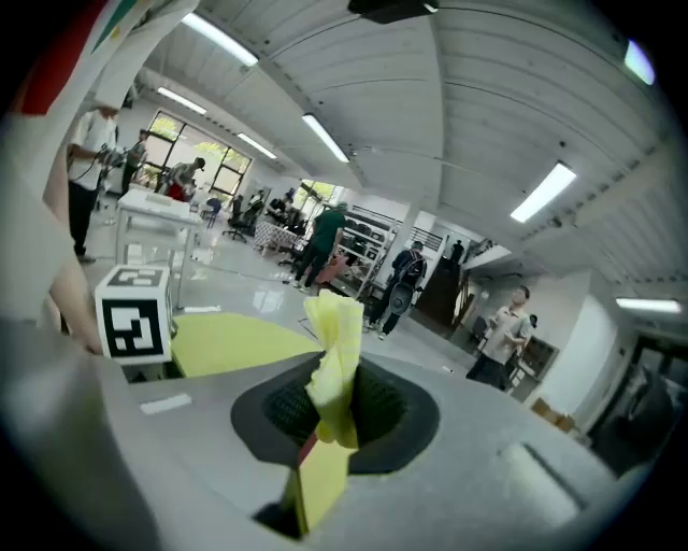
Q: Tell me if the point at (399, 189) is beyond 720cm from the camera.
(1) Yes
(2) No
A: 2
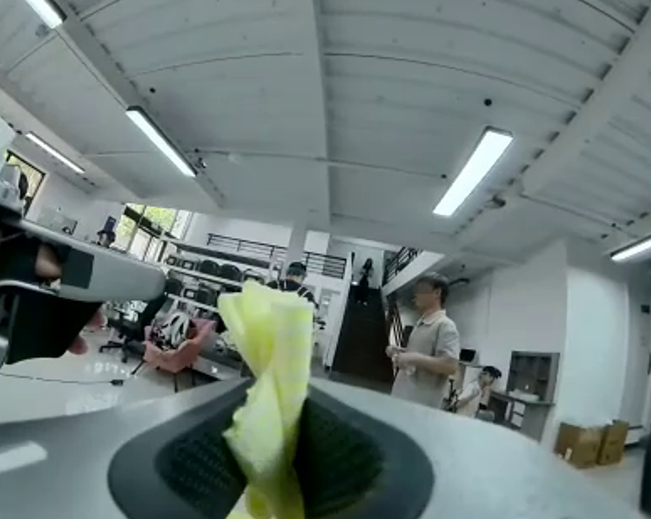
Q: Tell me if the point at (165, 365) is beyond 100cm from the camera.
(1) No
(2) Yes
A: 2
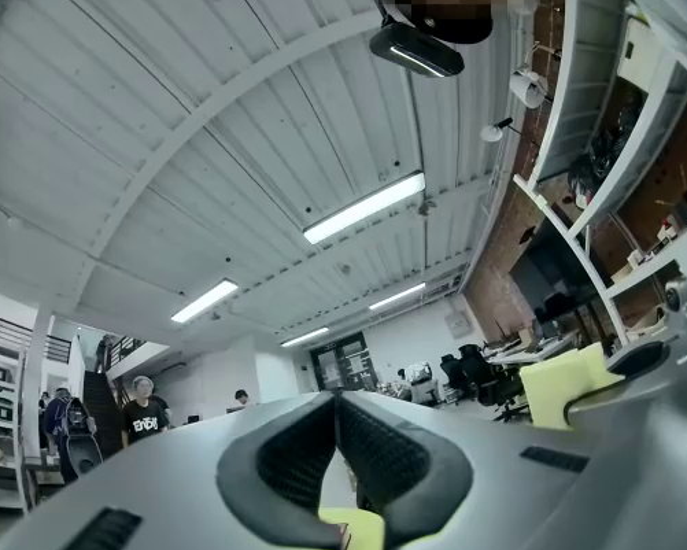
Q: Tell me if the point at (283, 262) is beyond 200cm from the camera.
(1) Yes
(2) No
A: 1
